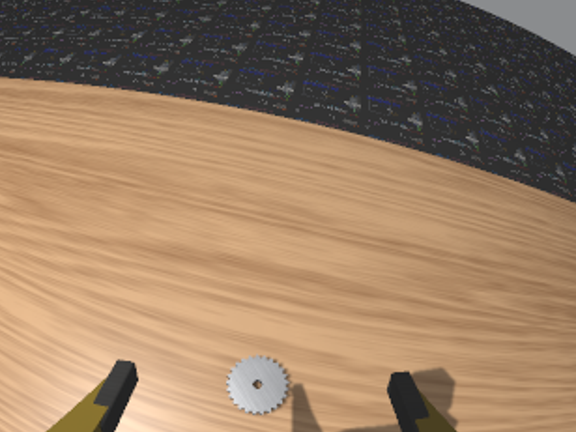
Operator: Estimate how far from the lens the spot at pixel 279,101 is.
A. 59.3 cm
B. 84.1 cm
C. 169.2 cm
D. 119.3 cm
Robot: C.
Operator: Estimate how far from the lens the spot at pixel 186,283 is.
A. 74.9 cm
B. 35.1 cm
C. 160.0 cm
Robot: B.
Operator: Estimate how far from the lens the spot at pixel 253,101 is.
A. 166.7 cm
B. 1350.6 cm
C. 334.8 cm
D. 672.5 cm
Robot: A.
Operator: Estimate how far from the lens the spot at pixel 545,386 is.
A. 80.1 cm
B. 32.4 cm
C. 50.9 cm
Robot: B.
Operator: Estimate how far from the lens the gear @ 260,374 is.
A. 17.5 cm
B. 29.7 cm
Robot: B.
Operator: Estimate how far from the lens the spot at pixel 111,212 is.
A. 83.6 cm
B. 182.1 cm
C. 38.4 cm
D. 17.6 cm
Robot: C.
